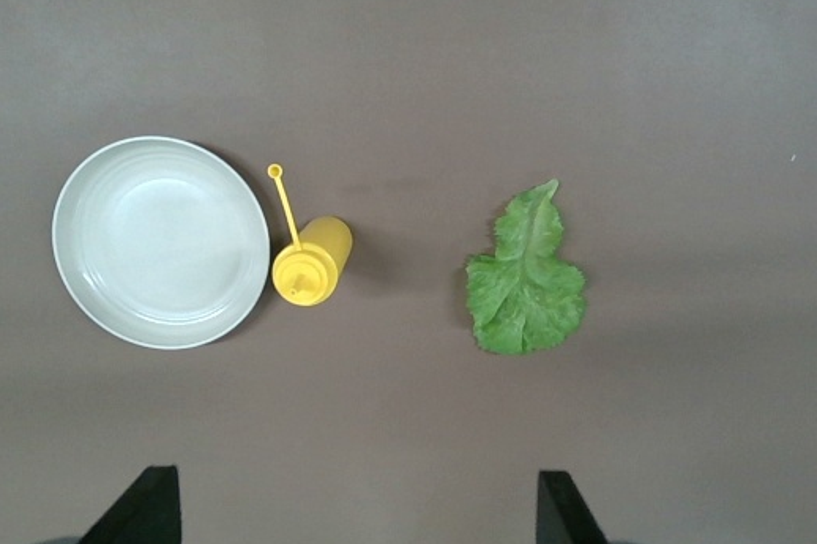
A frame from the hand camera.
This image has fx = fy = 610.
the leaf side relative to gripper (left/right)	right
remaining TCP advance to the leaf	0.41 m
